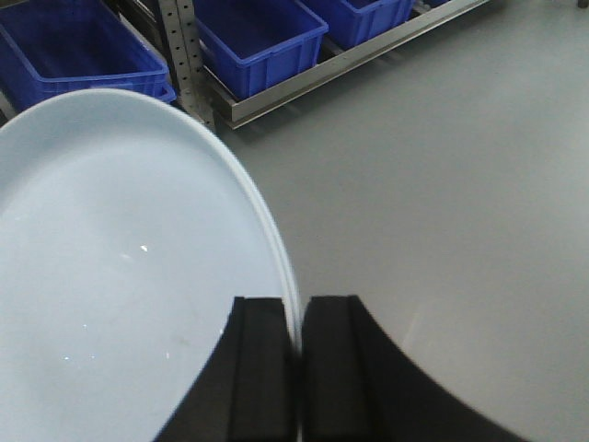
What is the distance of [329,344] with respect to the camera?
0.306ft

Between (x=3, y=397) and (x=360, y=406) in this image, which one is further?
(x=3, y=397)

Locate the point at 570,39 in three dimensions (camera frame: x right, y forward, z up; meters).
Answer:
(1.225, 2.034, 0.741)

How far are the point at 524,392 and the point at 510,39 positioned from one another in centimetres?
150.9

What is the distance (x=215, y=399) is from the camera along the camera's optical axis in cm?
7.9

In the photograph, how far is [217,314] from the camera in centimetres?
16.0

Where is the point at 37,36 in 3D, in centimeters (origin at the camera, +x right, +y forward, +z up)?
(-84.6, 151.4, 56.0)

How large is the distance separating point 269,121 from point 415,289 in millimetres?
792

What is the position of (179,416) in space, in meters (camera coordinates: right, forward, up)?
(-0.018, 0.074, -0.034)

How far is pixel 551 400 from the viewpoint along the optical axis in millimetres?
1199

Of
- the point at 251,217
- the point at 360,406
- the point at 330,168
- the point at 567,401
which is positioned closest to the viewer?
the point at 360,406

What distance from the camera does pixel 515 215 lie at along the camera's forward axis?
4.872ft

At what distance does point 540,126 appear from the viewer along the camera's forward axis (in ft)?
5.580

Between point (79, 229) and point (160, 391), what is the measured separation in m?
0.072

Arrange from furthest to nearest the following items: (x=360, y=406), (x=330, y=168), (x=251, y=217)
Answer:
1. (x=330, y=168)
2. (x=251, y=217)
3. (x=360, y=406)

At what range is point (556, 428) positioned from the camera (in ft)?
3.817

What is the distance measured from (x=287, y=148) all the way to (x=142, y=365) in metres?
1.467

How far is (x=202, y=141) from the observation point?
0.513 feet

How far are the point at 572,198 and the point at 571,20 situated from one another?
3.561 feet

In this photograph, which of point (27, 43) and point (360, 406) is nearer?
point (360, 406)

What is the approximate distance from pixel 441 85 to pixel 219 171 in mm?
1843

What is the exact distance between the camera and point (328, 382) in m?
0.084

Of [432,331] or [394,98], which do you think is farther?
[394,98]
